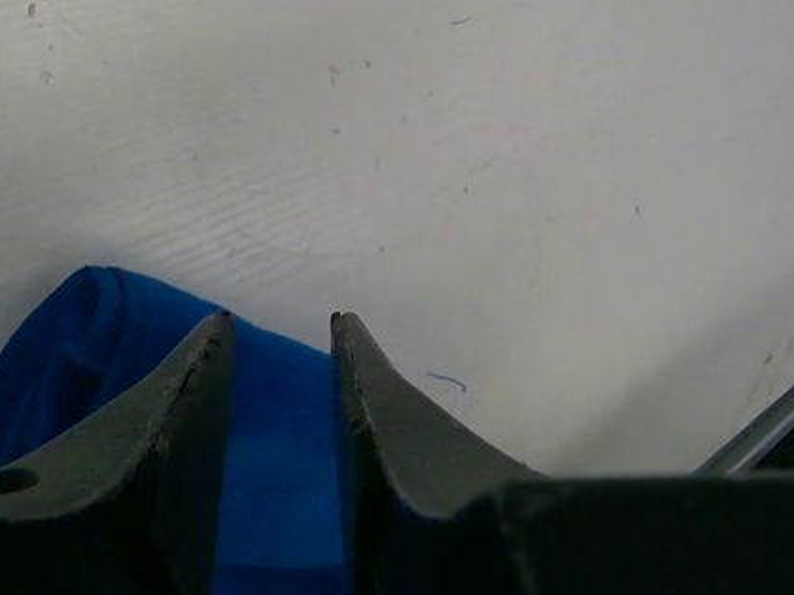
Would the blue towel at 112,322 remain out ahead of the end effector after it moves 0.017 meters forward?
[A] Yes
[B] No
[A]
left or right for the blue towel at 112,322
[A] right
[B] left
[B]
